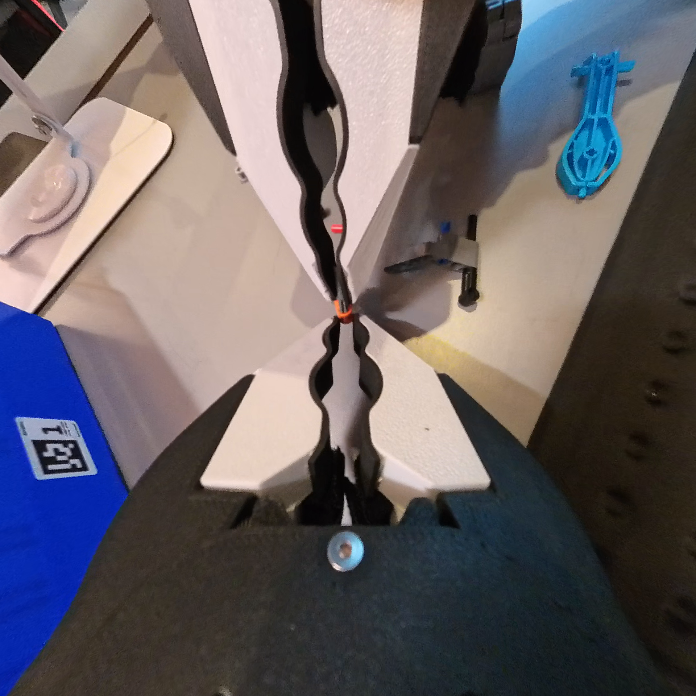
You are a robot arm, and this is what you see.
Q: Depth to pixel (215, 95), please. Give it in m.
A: It's roughly 0.090 metres from the lens.
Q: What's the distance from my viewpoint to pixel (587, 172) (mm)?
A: Approximately 152 millimetres.
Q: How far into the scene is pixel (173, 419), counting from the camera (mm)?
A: The depth is 183 millimetres.
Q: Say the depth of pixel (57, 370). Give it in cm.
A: The depth is 19.9 centimetres.
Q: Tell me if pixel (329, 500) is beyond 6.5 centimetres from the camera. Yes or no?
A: Yes
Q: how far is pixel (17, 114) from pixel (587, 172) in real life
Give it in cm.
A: Best guess: 60.6 centimetres.
